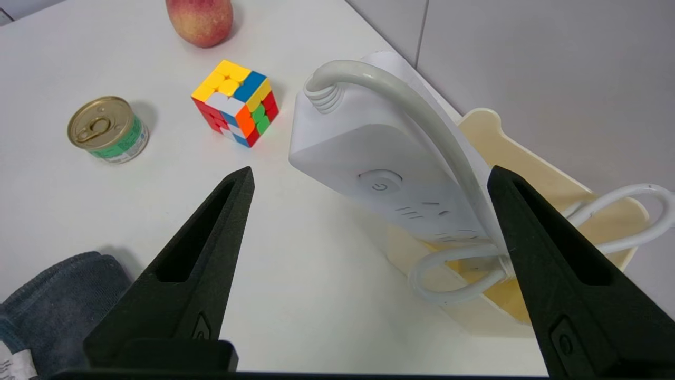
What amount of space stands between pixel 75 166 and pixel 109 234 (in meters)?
0.100

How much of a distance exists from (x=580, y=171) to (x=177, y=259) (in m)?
0.292

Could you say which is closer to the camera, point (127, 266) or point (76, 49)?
point (127, 266)

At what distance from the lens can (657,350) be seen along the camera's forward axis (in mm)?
60

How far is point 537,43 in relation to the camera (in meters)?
0.245

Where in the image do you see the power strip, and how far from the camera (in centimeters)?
[385,174], 13.6 centimeters

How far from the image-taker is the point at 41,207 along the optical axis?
35.0 cm

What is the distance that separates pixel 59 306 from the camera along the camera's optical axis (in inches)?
10.22

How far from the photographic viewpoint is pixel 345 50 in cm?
42.1

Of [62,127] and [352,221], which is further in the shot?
[62,127]

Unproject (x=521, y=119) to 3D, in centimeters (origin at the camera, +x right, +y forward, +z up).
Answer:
(15.8, 29.6, 6.3)

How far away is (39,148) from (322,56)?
34.0 centimetres

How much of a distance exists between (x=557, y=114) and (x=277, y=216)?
25.2cm

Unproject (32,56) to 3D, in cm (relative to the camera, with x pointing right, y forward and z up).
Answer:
(-40.2, 44.3, 17.8)

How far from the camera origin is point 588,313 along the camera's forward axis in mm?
67

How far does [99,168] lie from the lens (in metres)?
0.366

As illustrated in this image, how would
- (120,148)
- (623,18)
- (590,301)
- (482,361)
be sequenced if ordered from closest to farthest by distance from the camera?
(590,301) < (623,18) < (482,361) < (120,148)

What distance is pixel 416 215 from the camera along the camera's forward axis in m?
0.162
